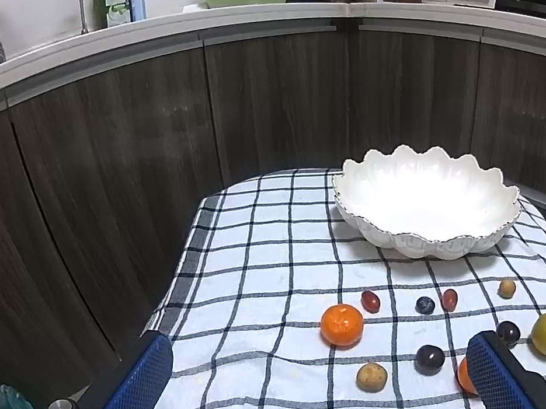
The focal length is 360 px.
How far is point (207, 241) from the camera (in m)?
0.51
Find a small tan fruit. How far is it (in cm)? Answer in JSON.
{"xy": [508, 287], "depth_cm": 38.8}
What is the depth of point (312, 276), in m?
0.45
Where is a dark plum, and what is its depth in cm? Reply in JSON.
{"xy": [428, 358], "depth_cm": 31.2}
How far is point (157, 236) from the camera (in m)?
0.72
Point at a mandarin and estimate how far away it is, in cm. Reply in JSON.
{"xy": [341, 325], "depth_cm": 34.3}
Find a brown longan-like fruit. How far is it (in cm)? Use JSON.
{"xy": [372, 377], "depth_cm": 30.0}
